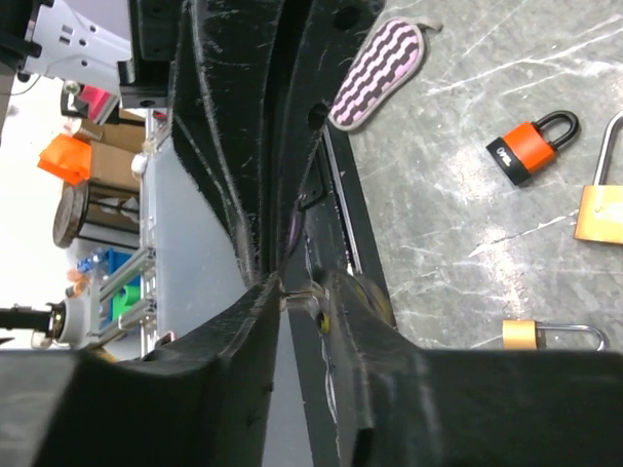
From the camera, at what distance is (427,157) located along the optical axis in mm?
449

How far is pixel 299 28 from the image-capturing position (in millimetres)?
107

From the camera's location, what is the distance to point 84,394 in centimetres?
3.4

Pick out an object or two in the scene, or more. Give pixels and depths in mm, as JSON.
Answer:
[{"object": "small brass padlock", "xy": [533, 335], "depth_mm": 330}, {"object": "large brass padlock", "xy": [612, 209], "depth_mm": 303}, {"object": "orange padlock", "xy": [527, 147], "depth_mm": 353}]

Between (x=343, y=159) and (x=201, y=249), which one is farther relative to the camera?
(x=201, y=249)

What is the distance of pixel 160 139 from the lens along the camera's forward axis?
0.990m

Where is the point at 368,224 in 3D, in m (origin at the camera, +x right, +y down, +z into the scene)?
(0.070, -0.011, 0.491)

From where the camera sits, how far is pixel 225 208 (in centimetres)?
17.2

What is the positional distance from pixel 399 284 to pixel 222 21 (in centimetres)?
38.2

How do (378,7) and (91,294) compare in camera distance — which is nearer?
(378,7)

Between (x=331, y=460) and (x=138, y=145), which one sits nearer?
(x=331, y=460)

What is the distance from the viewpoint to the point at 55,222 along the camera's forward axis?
7.038 feet

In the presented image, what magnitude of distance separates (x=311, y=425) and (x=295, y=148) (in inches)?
17.22

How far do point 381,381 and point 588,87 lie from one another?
0.409 m

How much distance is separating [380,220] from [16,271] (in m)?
2.218

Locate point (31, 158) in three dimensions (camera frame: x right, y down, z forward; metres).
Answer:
(-1.595, -0.427, 2.299)

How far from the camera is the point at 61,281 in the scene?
6.942ft

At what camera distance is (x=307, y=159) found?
0.462ft
